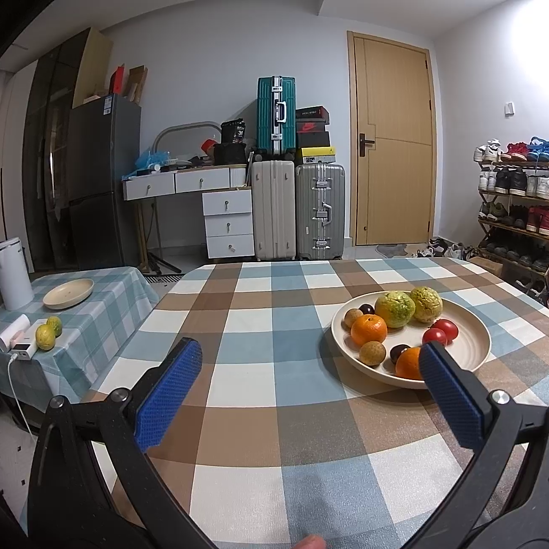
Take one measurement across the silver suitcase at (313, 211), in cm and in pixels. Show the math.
Physical size ≈ 39.6 cm
Edge pixels: (297, 211), (344, 211)
Size in the image = 344 − 297 = 47 px
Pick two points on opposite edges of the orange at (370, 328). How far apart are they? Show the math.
Physical size ≈ 4.8 cm
Edge pixels: (350, 332), (386, 326)
Size in the image = √((386 − 350)² + (332 − 326)²) = 36 px
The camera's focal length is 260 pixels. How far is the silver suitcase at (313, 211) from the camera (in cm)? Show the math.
Distance = focal length × physical size ÷ size in the image = 260 × 39.6 ÷ 47 = 219.1 cm
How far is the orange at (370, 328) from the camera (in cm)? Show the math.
Distance = focal length × physical size ÷ size in the image = 260 × 4.8 ÷ 36 = 34.7 cm
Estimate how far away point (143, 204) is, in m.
2.156
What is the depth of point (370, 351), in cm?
28.6
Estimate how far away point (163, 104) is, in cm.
201.1
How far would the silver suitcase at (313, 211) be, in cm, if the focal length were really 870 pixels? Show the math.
Distance = focal length × physical size ÷ size in the image = 870 × 39.6 ÷ 47 = 733.0 cm
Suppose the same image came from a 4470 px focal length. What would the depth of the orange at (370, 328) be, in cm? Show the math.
Distance = focal length × physical size ÷ size in the image = 4470 × 4.8 ÷ 36 = 596.0 cm
